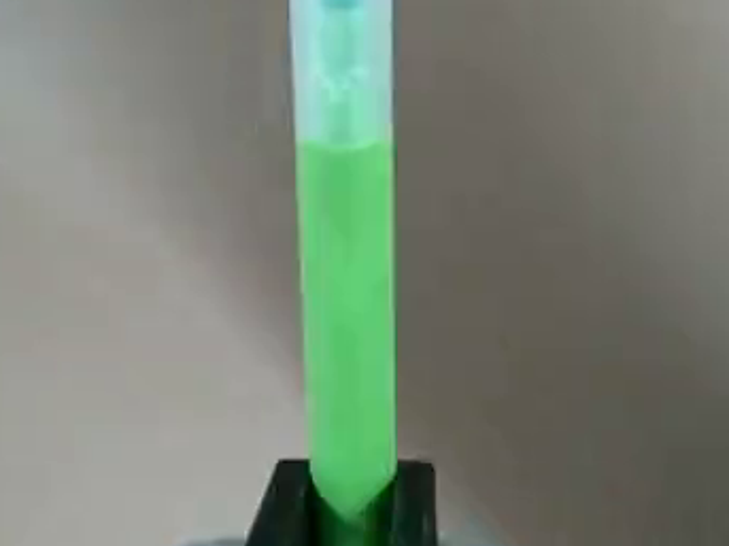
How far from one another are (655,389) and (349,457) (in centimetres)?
32.9

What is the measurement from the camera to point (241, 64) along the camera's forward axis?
1.433 ft

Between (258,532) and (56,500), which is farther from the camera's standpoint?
(56,500)

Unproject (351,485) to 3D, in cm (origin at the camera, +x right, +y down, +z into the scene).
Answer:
(-0.2, 3.5, 13.7)

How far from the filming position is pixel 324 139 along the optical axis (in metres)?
0.120

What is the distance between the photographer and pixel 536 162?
43.0cm

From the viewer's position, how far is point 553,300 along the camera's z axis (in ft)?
1.404

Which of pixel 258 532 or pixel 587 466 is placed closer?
pixel 258 532

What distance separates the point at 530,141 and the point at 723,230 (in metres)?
0.112

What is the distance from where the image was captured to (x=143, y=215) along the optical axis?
437mm

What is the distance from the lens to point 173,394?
17.09 inches

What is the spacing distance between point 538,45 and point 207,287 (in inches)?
8.54

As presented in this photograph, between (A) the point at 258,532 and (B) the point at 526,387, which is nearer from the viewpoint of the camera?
(A) the point at 258,532

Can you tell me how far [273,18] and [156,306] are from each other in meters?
0.165

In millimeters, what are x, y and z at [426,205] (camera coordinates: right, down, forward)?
(33, -36, 431)

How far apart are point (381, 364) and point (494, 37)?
1.107 ft

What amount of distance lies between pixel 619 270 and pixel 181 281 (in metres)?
0.229

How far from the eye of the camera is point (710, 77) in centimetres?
42.8

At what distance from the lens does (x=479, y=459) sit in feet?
1.402

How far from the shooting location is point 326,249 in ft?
0.413

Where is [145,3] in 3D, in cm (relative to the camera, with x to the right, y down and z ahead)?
(-11.7, -14.5, 43.9)
